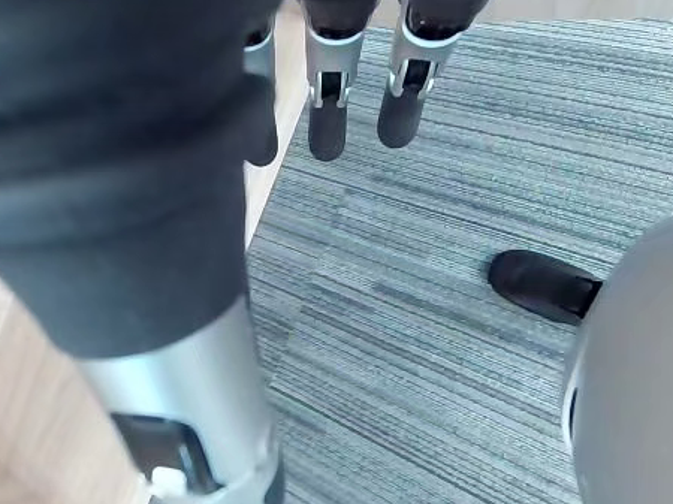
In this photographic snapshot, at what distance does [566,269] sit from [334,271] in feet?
0.923

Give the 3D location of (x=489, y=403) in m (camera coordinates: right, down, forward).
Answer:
(0.183, 0.183, 0.577)

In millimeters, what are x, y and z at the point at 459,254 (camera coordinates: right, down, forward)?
(157, 4, 614)

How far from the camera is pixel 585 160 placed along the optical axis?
1.962 ft

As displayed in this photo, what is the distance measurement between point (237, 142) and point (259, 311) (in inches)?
25.30

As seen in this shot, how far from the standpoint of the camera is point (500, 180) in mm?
618

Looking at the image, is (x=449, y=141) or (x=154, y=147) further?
(x=449, y=141)

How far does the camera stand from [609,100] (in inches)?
23.71

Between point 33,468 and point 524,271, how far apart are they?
2.489 feet

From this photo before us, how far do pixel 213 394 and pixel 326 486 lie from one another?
62.7 cm

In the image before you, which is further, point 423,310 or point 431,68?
point 423,310

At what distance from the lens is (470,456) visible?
1.875 feet

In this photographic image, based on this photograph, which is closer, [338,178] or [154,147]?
[154,147]

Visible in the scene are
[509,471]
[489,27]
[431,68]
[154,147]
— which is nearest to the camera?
[154,147]

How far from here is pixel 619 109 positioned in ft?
1.962

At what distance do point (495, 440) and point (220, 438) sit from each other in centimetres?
58.3

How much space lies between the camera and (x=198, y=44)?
0.129 ft

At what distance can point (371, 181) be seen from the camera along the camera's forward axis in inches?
26.00

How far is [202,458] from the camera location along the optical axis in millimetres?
58

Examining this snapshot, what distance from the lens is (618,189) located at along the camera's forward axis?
1.919ft

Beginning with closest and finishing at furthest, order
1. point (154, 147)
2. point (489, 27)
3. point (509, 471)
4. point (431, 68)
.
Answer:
point (154, 147) → point (431, 68) → point (509, 471) → point (489, 27)

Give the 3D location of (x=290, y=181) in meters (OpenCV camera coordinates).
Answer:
(-0.072, -0.109, 0.693)

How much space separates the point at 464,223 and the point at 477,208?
0.025 m
